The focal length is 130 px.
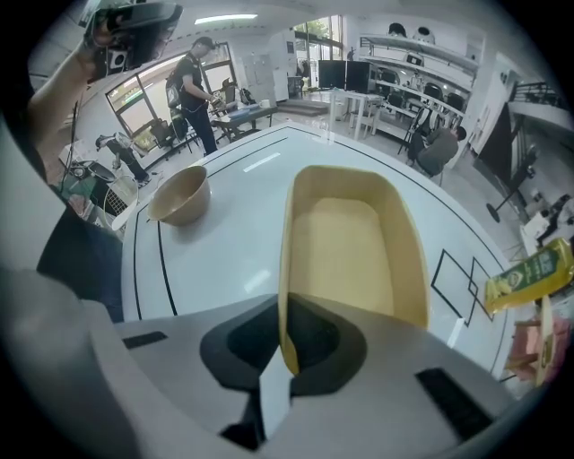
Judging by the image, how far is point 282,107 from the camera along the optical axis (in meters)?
3.343

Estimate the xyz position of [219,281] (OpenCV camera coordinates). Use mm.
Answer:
(-81, 66, 147)

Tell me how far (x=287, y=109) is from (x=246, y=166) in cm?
431.0

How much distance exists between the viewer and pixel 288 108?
3.151 metres

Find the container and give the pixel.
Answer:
(351, 241)

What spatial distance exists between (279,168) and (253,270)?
0.628 ft

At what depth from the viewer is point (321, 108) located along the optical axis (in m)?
2.796

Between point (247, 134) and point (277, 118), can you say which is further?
point (277, 118)

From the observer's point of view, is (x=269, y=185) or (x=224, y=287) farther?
(x=269, y=185)

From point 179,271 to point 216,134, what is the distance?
158.74 inches

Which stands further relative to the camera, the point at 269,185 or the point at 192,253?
the point at 269,185

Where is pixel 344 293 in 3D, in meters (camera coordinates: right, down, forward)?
(0.051, 0.058, 0.105)

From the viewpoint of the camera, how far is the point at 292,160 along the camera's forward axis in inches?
10.19

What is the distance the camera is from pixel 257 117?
119.1 centimetres

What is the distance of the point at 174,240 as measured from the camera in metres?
0.183

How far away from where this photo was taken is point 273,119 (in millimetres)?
2906

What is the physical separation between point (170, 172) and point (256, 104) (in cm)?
229.0

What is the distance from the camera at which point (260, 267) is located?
0.154 m
